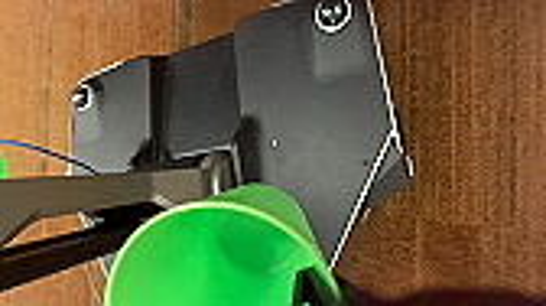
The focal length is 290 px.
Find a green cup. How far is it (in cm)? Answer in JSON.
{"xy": [219, 252], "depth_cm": 18.1}
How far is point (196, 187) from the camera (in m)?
0.356
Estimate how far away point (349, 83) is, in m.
0.433
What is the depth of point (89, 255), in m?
0.265
